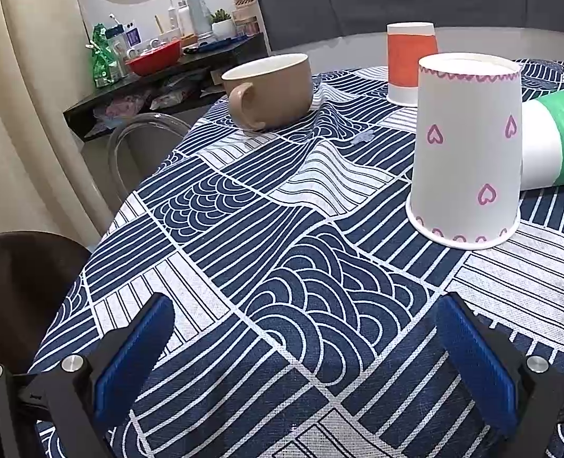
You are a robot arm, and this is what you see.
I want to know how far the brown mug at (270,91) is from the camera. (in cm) Somewhere near 29.9 centimetres.
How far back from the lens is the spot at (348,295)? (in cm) Around 14.8 centimetres.
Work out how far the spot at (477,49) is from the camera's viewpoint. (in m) Approximately 0.805 metres.
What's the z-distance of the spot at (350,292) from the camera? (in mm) It's about 150 millimetres away.
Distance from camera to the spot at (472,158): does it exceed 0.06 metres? Yes.
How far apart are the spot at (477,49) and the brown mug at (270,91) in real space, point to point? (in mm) It's about 933 millimetres.
